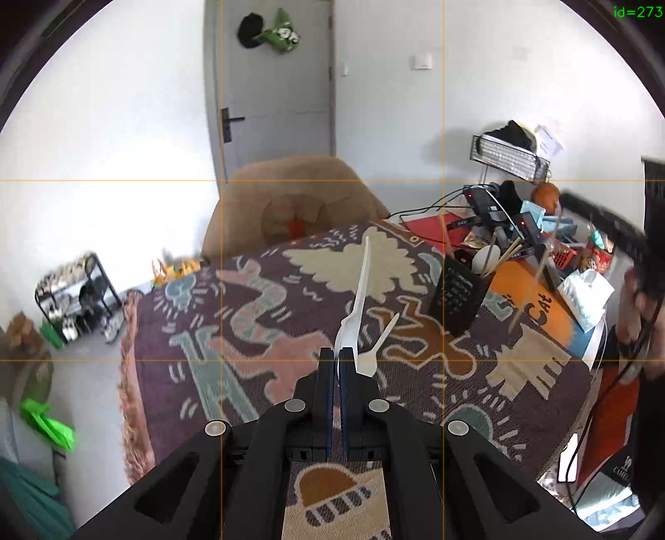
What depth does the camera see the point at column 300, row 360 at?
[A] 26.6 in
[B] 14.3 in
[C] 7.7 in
B
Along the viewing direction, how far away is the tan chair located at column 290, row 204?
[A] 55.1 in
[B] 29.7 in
B
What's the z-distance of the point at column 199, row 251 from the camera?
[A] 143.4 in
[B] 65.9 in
B
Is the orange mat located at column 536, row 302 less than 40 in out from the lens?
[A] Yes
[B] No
A
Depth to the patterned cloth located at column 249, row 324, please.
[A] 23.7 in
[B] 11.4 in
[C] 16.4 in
C
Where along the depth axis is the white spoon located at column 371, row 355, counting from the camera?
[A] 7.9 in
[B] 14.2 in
B
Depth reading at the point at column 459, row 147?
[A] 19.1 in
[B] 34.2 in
B
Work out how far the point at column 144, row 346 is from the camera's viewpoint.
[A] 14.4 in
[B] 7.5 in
A
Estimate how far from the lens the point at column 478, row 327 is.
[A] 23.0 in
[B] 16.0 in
B
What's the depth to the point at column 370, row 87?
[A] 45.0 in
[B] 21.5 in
A
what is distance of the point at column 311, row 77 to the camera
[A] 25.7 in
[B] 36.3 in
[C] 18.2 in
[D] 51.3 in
D
